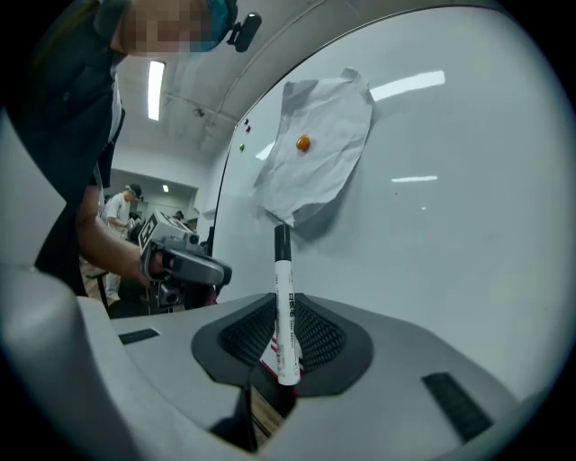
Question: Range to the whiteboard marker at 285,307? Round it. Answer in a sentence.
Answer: The whiteboard marker at 285,307 appears at a camera distance of 11 cm.

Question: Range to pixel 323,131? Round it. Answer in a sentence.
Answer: Pixel 323,131 appears at a camera distance of 19 cm.

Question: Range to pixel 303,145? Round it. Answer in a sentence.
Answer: Pixel 303,145 appears at a camera distance of 21 cm.

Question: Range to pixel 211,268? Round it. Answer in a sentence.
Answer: Pixel 211,268 appears at a camera distance of 15 cm.

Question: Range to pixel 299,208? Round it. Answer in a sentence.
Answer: Pixel 299,208 appears at a camera distance of 17 cm.

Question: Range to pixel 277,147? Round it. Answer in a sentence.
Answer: Pixel 277,147 appears at a camera distance of 28 cm.

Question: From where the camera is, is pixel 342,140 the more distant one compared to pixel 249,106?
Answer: No

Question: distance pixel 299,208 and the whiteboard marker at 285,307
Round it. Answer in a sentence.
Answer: A string stretched from pixel 299,208 to the whiteboard marker at 285,307 would measure 11 cm.

